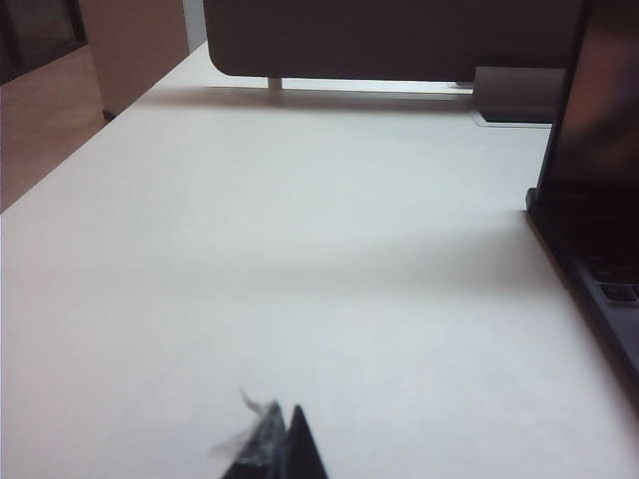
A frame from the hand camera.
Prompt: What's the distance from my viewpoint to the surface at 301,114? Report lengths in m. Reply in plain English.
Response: The distance from the camera to the surface at 301,114 is 0.656m.

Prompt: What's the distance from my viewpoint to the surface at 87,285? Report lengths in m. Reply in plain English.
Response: The distance from the camera to the surface at 87,285 is 0.333m.

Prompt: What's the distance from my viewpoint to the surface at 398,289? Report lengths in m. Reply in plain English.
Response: The distance from the camera to the surface at 398,289 is 0.334m.

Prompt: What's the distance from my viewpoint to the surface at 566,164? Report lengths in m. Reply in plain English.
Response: The distance from the camera to the surface at 566,164 is 0.390m.

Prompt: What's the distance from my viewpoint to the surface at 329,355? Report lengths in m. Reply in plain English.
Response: The distance from the camera to the surface at 329,355 is 0.282m.

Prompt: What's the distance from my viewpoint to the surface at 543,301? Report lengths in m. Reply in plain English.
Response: The distance from the camera to the surface at 543,301 is 0.326m.

